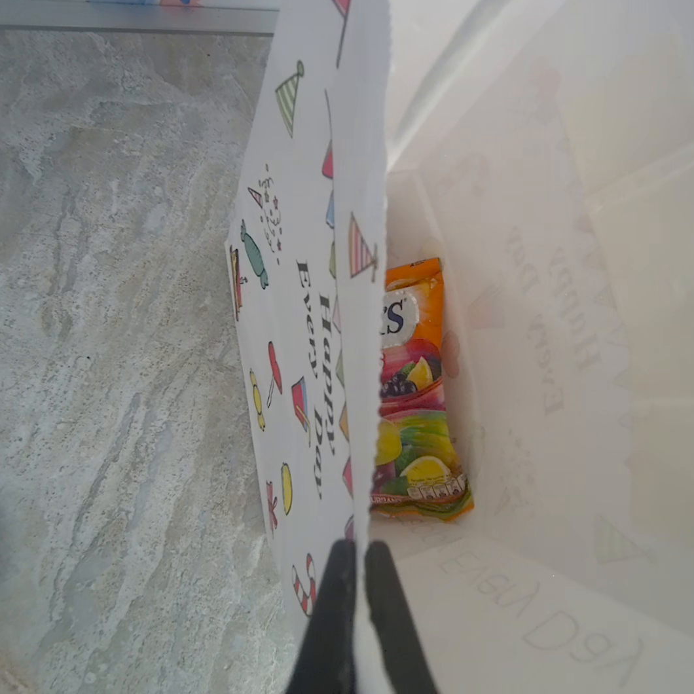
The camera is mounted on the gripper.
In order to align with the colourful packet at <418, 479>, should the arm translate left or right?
right
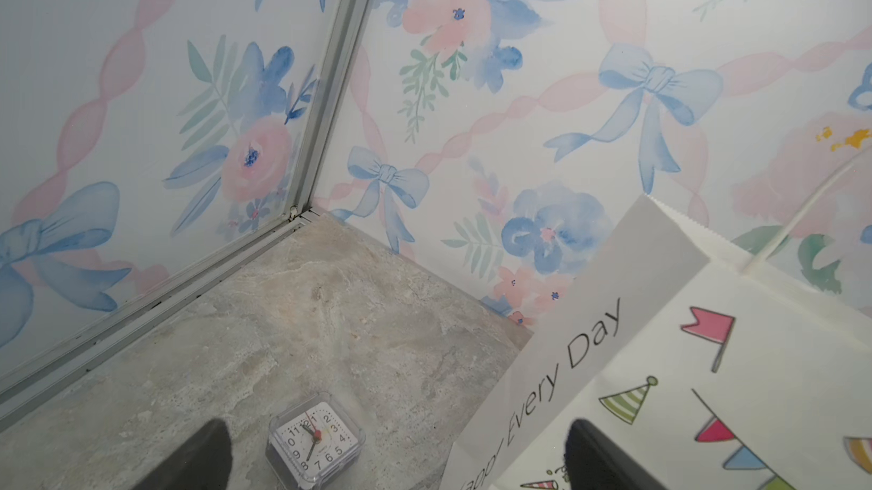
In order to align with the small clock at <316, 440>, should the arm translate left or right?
left
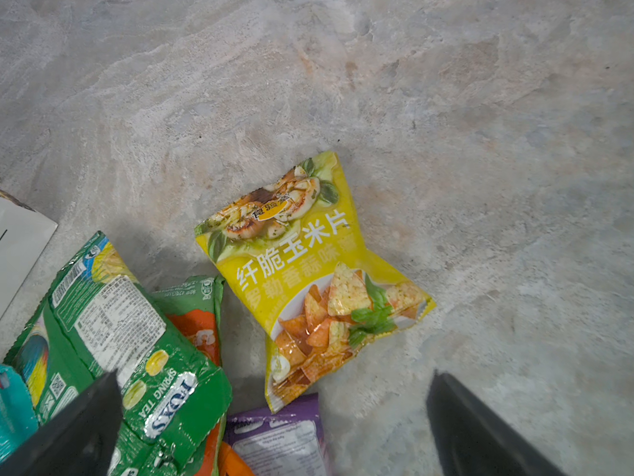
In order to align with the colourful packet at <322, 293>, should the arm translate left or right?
right
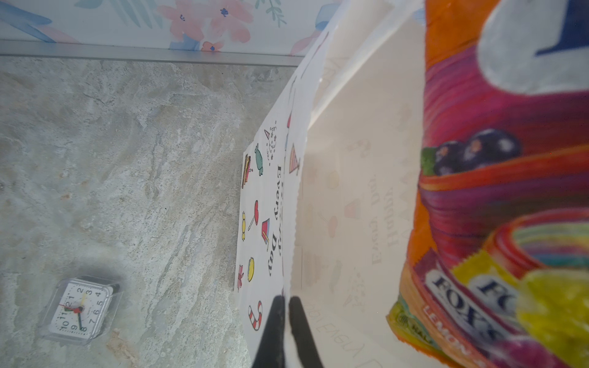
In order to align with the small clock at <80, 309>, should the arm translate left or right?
left
